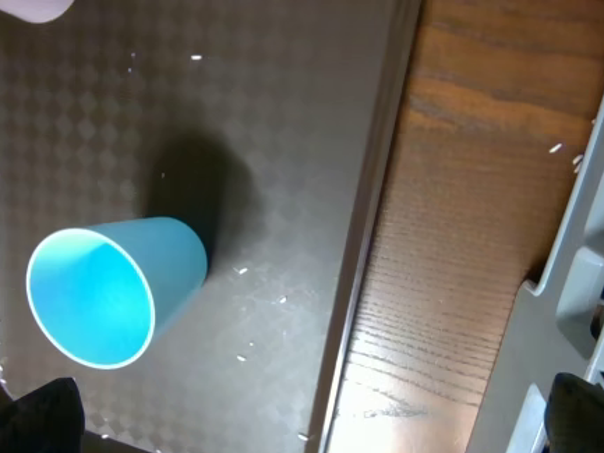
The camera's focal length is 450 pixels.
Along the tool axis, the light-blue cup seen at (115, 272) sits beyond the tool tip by 186 millimetres.
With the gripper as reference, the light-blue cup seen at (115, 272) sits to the left.
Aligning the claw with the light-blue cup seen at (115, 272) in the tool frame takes 132 millimetres left and 64 millimetres down.
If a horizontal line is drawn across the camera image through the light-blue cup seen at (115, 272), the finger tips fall below it.
